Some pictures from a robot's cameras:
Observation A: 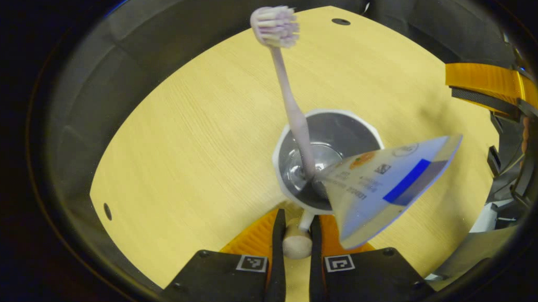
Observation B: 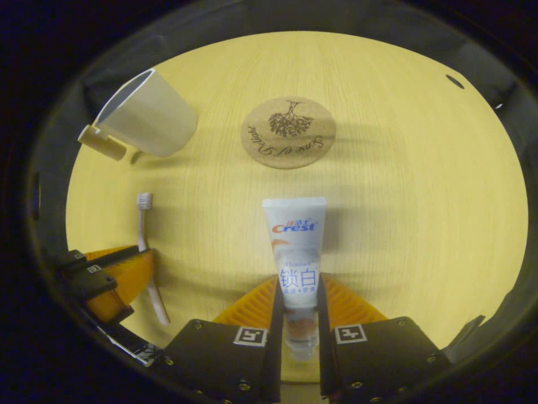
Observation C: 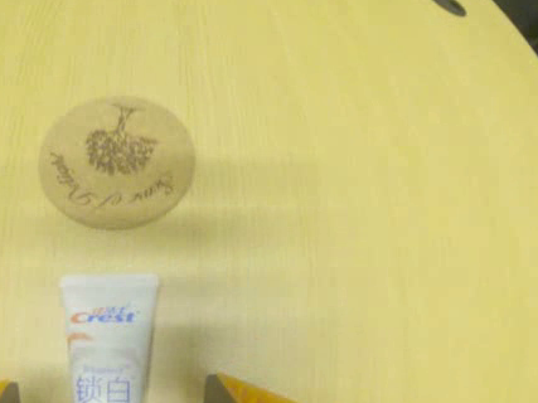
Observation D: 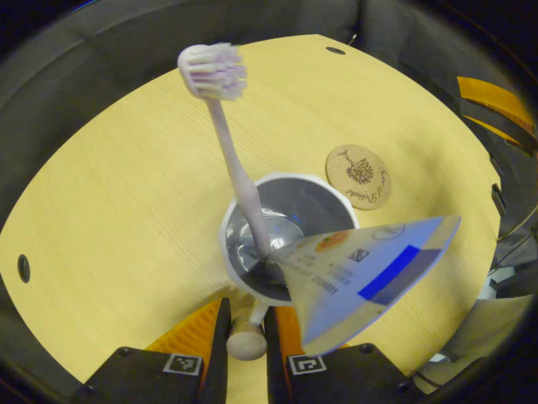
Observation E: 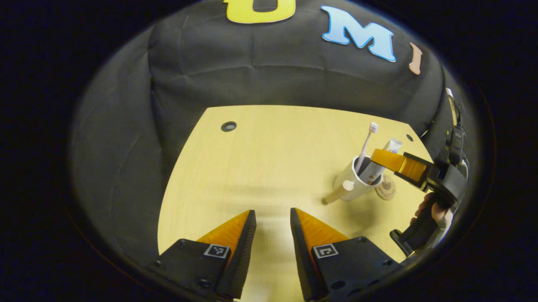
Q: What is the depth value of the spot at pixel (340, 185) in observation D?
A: 23.1 cm.
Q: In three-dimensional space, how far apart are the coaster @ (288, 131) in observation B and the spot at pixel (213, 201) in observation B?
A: I'd say 9.9 cm.
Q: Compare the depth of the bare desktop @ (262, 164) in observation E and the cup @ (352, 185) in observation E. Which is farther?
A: The bare desktop is further.
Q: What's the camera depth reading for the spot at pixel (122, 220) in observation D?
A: Roughly 19.7 cm from the viewpoint.
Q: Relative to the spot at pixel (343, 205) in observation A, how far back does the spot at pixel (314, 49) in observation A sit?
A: Depth difference is 21.9 cm.
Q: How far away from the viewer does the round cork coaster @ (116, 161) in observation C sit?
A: About 21.5 cm from the camera.
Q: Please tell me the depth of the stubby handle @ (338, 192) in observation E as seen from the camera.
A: Roughly 24.0 cm.
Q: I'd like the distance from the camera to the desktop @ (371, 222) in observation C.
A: Around 24.8 cm.
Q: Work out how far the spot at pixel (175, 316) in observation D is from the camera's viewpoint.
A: Estimated at 17.0 cm.
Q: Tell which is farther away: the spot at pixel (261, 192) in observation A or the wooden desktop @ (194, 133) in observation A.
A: It would be the wooden desktop @ (194, 133) in observation A.
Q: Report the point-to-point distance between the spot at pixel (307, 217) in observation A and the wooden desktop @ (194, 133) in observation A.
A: Close to 24.3 cm.
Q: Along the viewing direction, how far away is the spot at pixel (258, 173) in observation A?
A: Close to 23.4 cm.
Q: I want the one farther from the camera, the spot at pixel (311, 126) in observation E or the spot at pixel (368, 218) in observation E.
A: That would be the spot at pixel (311, 126) in observation E.
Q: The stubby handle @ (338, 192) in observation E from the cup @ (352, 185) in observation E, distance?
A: 3.5 cm
